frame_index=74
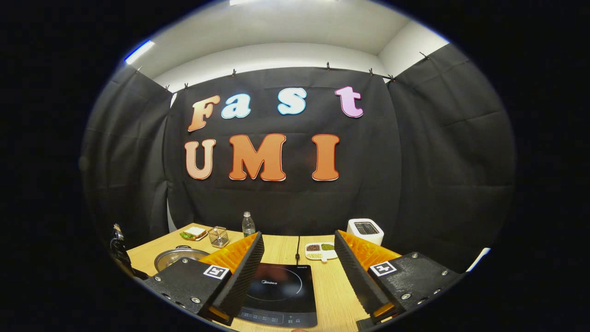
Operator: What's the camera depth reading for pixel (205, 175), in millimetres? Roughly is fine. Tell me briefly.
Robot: 879 mm, roughly.
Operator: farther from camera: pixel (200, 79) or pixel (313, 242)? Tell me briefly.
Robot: Pixel (200, 79) is more distant.
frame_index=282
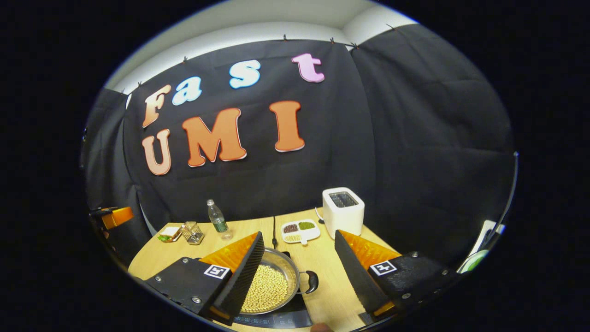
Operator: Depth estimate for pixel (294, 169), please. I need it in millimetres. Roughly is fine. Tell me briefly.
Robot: About 843 mm.
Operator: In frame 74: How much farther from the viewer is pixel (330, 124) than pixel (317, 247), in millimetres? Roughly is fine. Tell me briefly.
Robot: Around 260 mm deeper.
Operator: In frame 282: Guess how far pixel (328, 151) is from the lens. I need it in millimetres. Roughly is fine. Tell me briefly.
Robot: It's roughly 857 mm from the lens.
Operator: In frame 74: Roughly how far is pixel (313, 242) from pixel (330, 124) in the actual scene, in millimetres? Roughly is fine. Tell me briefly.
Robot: About 817 mm apart.
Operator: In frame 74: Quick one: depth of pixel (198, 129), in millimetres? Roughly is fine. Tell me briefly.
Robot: Estimated at 885 mm.
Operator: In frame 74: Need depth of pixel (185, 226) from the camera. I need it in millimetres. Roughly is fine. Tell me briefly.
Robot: Roughly 782 mm.
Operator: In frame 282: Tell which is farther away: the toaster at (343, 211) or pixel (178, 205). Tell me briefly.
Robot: That would be pixel (178, 205).
